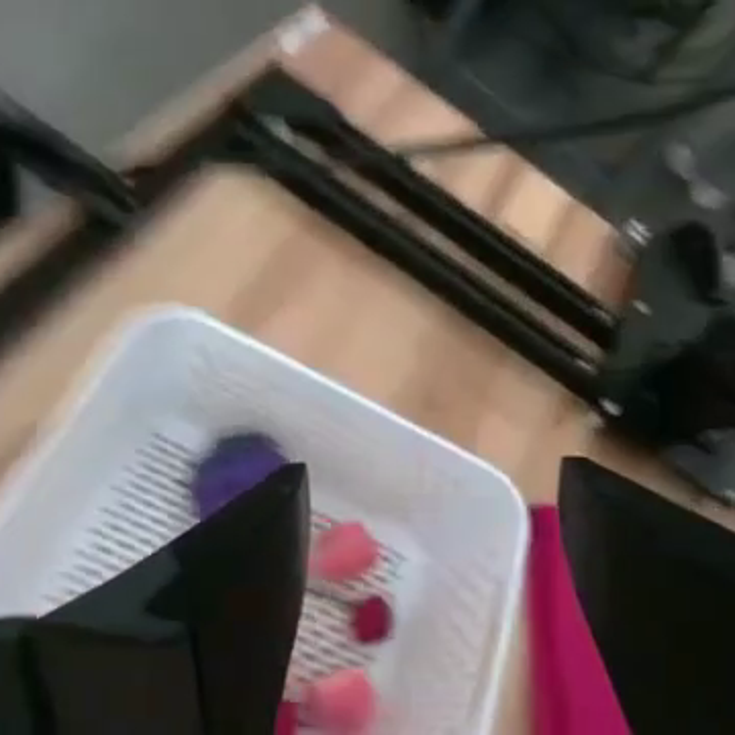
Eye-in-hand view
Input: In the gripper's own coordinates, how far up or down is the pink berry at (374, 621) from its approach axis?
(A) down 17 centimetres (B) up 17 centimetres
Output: (A) down 17 centimetres
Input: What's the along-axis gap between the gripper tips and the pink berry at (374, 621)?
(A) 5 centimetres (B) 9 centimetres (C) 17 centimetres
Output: (C) 17 centimetres
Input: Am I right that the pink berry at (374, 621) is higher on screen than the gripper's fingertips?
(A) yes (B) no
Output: (B) no
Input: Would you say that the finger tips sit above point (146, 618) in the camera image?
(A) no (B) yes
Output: (B) yes
